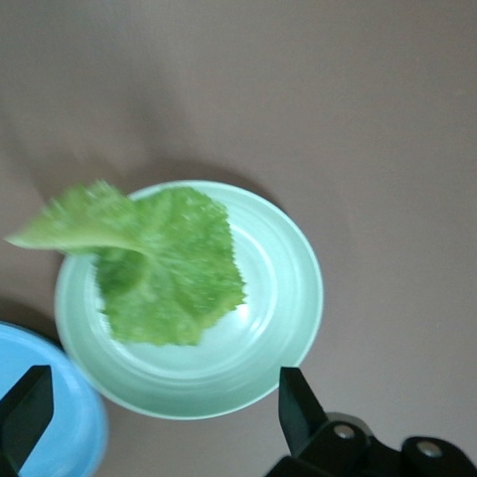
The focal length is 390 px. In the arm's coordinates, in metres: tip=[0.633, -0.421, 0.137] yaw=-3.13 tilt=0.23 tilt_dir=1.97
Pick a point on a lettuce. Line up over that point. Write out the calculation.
Lettuce: at (168, 275)
Going straight down, the gripper lands at: (160, 278)
Offset right in the image ≈ 0.006 m
Offset up in the image ≈ 0.001 m
Image right, in the arm's axes = (cos(yaw), sin(yaw)) = (cos(-3.13), sin(-3.13)) = (-1.000, -0.012)
Image up, in the arm's axes = (-sin(yaw), cos(yaw)) = (0.012, -1.000)
Move = offset right × image right + offset up × image up = 0.006 × (-1.000, -0.012) + 0.001 × (0.012, -1.000) = (-0.006, -0.001) m
Goal = tip + move = (0.633, -0.421) + (-0.006, -0.001) = (0.627, -0.422) m
Length of the move = √((-0.006)² + (-0.001)²) = 0.006 m
Lined up to begin with (within 0.02 m)? 0.006 < 0.02, so yes
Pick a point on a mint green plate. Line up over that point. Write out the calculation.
Mint green plate: at (212, 378)
Going straight down, the gripper lands at: (160, 278)
Offset right in the image ≈ 0.039 m
Offset up in the image ≈ -0.097 m
Image right, in the arm's axes = (cos(yaw), sin(yaw)) = (cos(-3.13), sin(-3.13)) = (-1.000, -0.012)
Image up, in the arm's axes = (-sin(yaw), cos(yaw)) = (0.012, -1.000)
Move = offset right × image right + offset up × image up = 0.039 × (-1.000, -0.012) + (-0.097) × (0.012, -1.000) = (-0.040, 0.097) m
Goal = tip + move = (0.633, -0.421) + (-0.040, 0.097) = (0.593, -0.324) m
Length of the move = √((-0.040)² + 0.097²) = 0.105 m
Lined up to begin with (within 0.02 m)? 0.105 ≥ 0.02, so no
